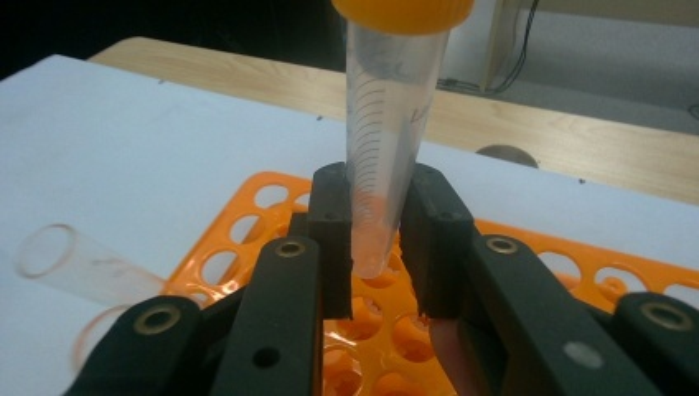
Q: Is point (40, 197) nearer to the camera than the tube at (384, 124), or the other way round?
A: tube at (384, 124)
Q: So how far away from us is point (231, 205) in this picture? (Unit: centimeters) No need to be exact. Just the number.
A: 18
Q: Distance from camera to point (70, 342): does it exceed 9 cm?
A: Yes.
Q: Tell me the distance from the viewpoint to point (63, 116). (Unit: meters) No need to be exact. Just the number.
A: 0.35
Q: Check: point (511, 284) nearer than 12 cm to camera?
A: Yes.
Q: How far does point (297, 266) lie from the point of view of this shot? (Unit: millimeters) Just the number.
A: 68
